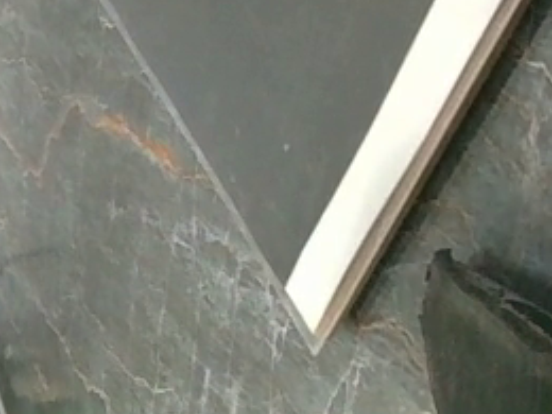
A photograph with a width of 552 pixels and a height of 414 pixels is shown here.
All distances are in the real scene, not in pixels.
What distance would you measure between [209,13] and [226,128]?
0.092 ft

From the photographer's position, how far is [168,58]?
233 millimetres

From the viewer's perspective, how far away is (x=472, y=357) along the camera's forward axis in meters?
0.127

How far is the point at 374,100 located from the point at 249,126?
0.042m

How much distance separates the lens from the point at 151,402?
0.822 ft

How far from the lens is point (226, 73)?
0.686 feet

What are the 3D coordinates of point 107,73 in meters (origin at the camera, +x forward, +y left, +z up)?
(0.270, 0.051, 0.040)

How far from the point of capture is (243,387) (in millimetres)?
211

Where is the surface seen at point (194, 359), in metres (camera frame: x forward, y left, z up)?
(0.230, 0.021, -0.038)

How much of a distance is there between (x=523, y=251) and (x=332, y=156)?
0.047 meters

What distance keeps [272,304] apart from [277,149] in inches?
1.32

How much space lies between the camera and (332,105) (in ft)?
0.584

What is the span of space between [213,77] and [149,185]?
0.046 metres

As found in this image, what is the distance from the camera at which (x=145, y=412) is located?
0.833ft

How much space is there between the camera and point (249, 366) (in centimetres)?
20.8

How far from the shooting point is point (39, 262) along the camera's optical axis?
325mm

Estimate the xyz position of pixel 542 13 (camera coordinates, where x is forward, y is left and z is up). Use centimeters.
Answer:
(13.8, -3.9, 2.9)
